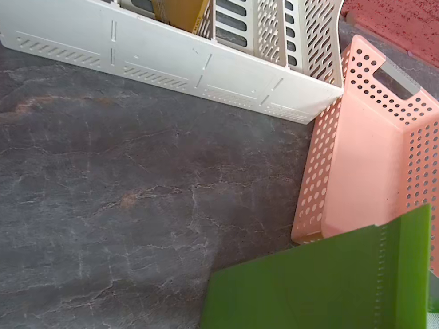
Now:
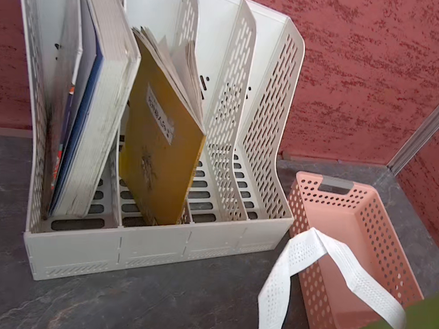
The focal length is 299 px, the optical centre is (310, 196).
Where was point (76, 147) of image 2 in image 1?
out of view
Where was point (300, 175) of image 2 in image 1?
[359, 41]
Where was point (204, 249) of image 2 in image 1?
[224, 89]
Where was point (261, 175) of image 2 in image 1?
[316, 25]
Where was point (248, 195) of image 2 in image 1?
[293, 48]
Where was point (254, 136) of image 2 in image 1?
out of view
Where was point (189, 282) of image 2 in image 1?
[198, 123]
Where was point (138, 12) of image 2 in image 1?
out of view
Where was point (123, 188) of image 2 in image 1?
out of view
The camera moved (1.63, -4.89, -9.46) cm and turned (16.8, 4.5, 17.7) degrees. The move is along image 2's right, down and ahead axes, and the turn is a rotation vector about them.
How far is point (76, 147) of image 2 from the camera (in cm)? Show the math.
Same point in image 1: out of view, so can't triangulate
Depth by eye ≈ 32.8 cm
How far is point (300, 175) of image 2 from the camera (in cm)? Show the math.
Same point in image 1: (359, 41)
Lens distortion: small, but non-square pixels can throw off triangulation
Depth by eye ≈ 57.8 cm
